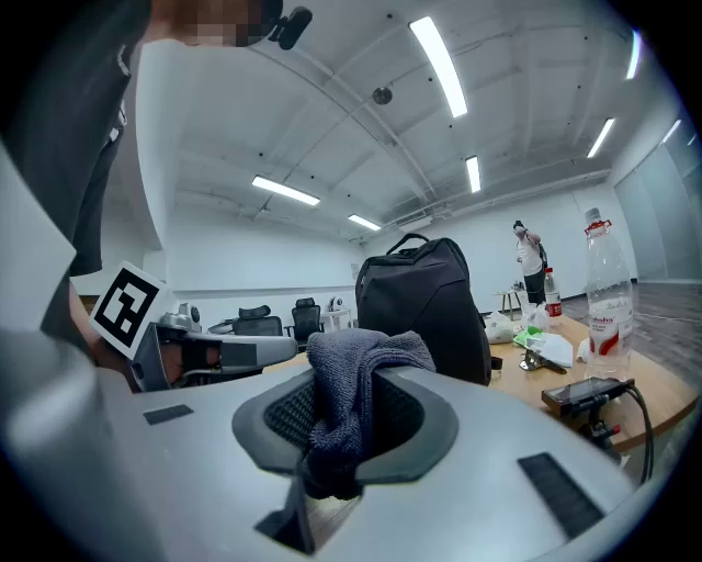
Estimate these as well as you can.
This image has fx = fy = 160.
Query: Give the pixel coordinates of the cloth. Write none for anything that's not in the picture.
Result: (349,374)
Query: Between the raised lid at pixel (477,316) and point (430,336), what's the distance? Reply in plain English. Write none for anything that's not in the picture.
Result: none
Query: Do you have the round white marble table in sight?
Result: no
